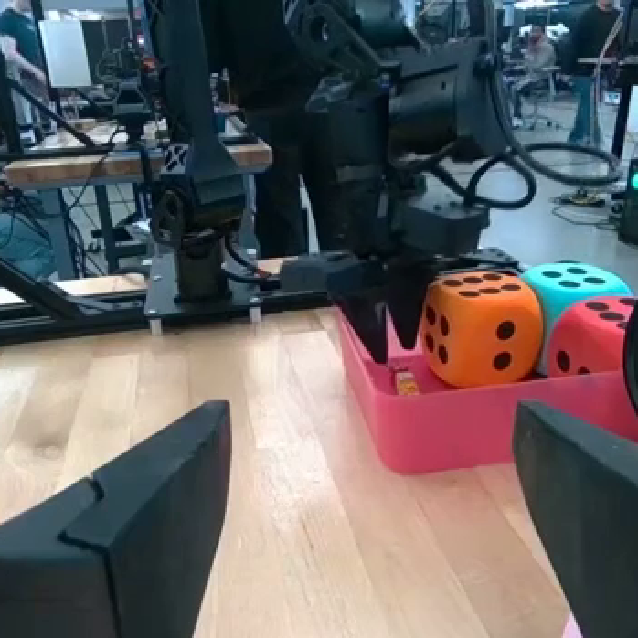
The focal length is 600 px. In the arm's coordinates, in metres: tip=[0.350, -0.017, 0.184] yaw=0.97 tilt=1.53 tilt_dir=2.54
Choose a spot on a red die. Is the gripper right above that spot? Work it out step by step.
Red die: at (595, 337)
Spot straight below the gripper: below the image
Gap right in the image: about 0.174 m
Gap up in the image: about 0.290 m
Image right, in the arm's axes = (cos(yaw), sin(yaw)) = (cos(0.97), sin(0.97)) = (0.565, 0.825)
Image up, in the arm's axes = (-sin(yaw), cos(yaw)) = (-0.825, 0.565)
Move = gap right * image right + gap up * image up = 0.174 * (0.565, 0.825) + 0.290 * (-0.825, 0.565) = (-0.141, 0.307) m
New position = tip + move = (0.350, -0.017) + (-0.141, 0.307) = (0.209, 0.290) m
Length of the move = sqrt((-0.141)^2 + 0.307^2) = 0.338 m
Lined up (within 0.02 m)? 0.338 >= 0.02, so no
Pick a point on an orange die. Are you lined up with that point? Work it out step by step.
Orange die: at (481, 328)
Spot straight below the gripper: below the image
Gap right in the image: about 0.104 m
Gap up in the image: about 0.333 m
Image right, in the arm's axes = (cos(yaw), sin(yaw)) = (cos(0.97), sin(0.97)) = (0.565, 0.825)
Image up, in the arm's axes = (-sin(yaw), cos(yaw)) = (-0.825, 0.565)
Move = gap right * image right + gap up * image up = 0.104 * (0.565, 0.825) + 0.333 * (-0.825, 0.565) = (-0.216, 0.274) m
New position = tip + move = (0.350, -0.017) + (-0.216, 0.274) = (0.134, 0.257) m
Length of the move = sqrt((-0.216)^2 + 0.274^2) = 0.349 m
Lined up (within 0.02 m)? 0.349 >= 0.02, so no
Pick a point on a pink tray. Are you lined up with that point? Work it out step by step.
Pink tray: at (474, 419)
Spot straight below the gripper: below the image
Gap right in the image: about 0.078 m
Gap up in the image: about 0.241 m
Image right, in the arm's axes = (cos(yaw), sin(yaw)) = (cos(0.97), sin(0.97)) = (0.565, 0.825)
Image up, in the arm's axes = (-sin(yaw), cos(yaw)) = (-0.825, 0.565)
Move = gap right * image right + gap up * image up = 0.078 * (0.565, 0.825) + 0.241 * (-0.825, 0.565) = (-0.155, 0.201) m
New position = tip + move = (0.350, -0.017) + (-0.155, 0.201) = (0.195, 0.184) m
Length of the move = sqrt((-0.155)^2 + 0.201^2) = 0.254 m
Lined up (within 0.02 m)? 0.254 >= 0.02, so no
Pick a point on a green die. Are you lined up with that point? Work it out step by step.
Green die: at (573, 284)
Spot straight below the gripper: below the image
Gap right in the image: about 0.188 m
Gap up in the image: about 0.371 m
Image right, in the arm's axes = (cos(yaw), sin(yaw)) = (cos(0.97), sin(0.97)) = (0.565, 0.825)
Image up, in the arm's axes = (-sin(yaw), cos(yaw)) = (-0.825, 0.565)
Move = gap right * image right + gap up * image up = 0.188 * (0.565, 0.825) + 0.371 * (-0.825, 0.565) = (-0.200, 0.365) m
New position = tip + move = (0.350, -0.017) + (-0.200, 0.365) = (0.150, 0.348) m
Length of the move = sqrt((-0.200)^2 + 0.365^2) = 0.416 m
Lined up (within 0.02 m)? 0.416 >= 0.02, so no
